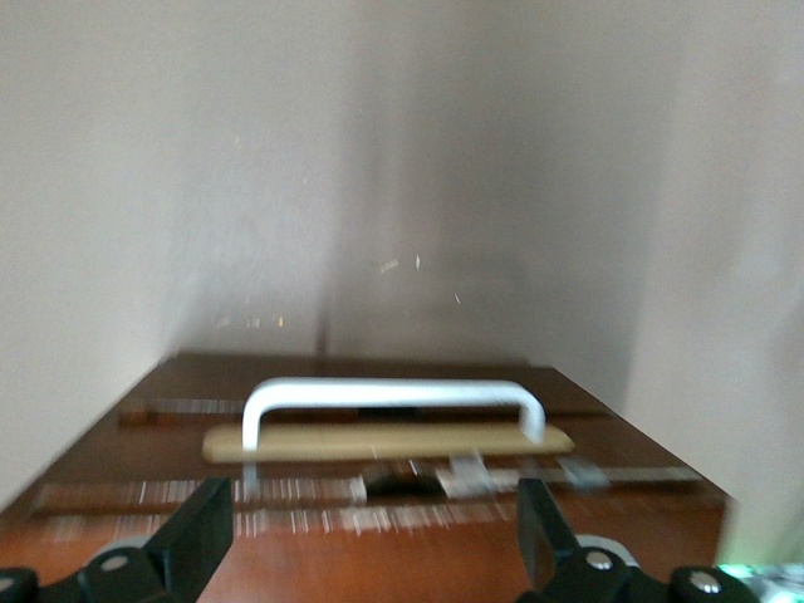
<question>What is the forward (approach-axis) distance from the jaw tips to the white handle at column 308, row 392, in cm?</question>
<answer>8.9cm.</answer>
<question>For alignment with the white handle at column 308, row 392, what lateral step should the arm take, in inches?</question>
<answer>Left: 1.6in.</answer>
